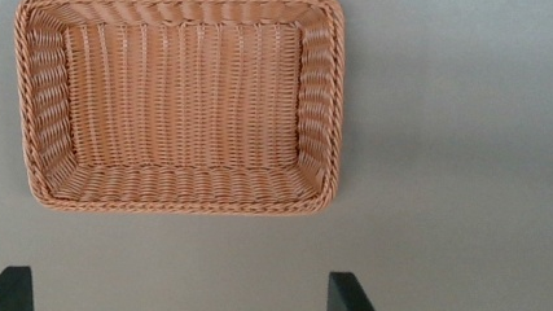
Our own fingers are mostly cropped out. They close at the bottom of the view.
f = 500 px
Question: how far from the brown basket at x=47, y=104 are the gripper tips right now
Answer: Estimated at 45 cm.

